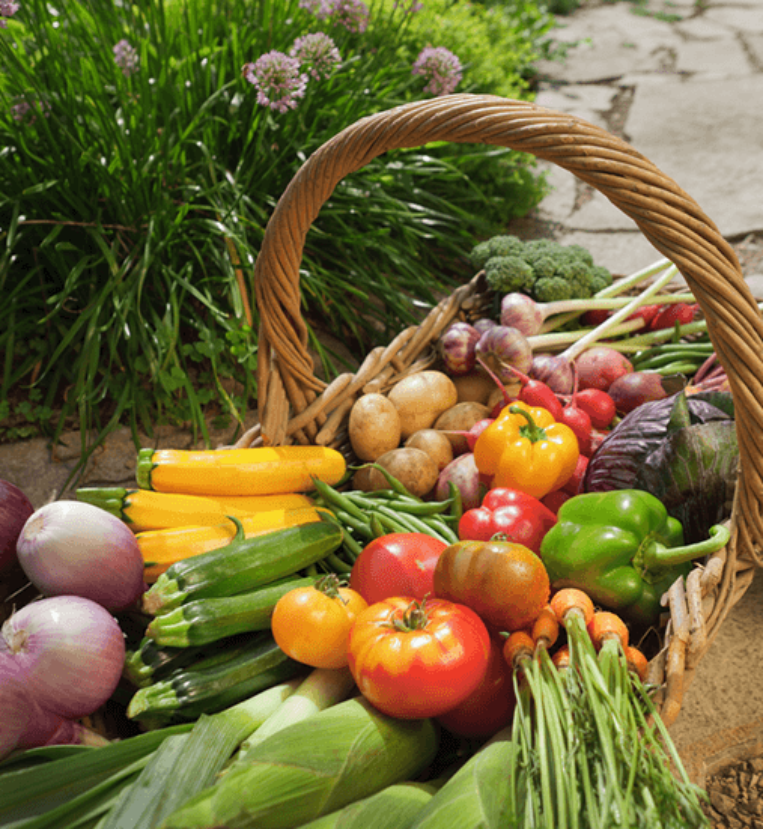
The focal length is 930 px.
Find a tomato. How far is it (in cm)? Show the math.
Location: (417, 655)
Opposite edges: (349, 659), (489, 652)
Span in the image = sqrt((489 - 349)**2 + (659 - 652)**2) = 140 px
Physical span ~ 7.7 cm
Depth = focal length * physical span / span in the image = 930 * 7.7 / 140 = 51.1 cm
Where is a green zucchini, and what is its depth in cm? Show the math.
Location: (243, 564)
Opposite edges: (143, 598), (340, 531)
Span in the image = sqrt((340 - 143)**2 + (598 - 531)**2) = 208 px
Physical span ~ 13.6 cm
Depth = focal length * physical span / span in the image = 930 * 13.6 / 208 = 60.8 cm
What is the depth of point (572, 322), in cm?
92.0
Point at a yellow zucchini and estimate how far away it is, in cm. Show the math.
Location: (182, 506)
Opposite edges: (77, 497), (309, 506)
Span in the image = sqrt((309 - 77)**2 + (506 - 497)**2) = 232 px
Physical span ~ 16.6 cm
Depth = focal length * physical span / span in the image = 930 * 16.6 / 232 = 66.5 cm
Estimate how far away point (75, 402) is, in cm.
91.3
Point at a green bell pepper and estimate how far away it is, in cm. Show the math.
Location: (622, 551)
Opposite edges: (542, 542), (724, 545)
Span in the image = sqrt((724 - 542)**2 + (545 - 542)**2) = 182 px
Physical span ~ 11.5 cm
Depth = focal length * physical span / span in the image = 930 * 11.5 / 182 = 58.8 cm
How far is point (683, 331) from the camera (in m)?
0.87
